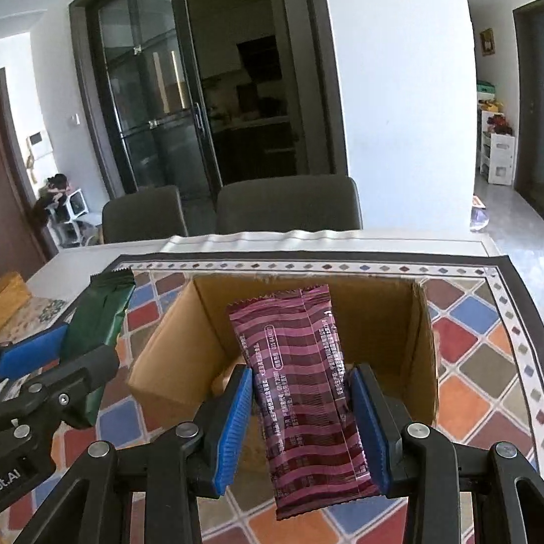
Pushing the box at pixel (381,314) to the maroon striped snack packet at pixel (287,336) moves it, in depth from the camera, closer
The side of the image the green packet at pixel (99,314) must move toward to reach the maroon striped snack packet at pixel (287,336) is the right.
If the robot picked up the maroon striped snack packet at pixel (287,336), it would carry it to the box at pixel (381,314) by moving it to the right in the frame.
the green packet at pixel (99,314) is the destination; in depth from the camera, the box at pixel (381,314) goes closer
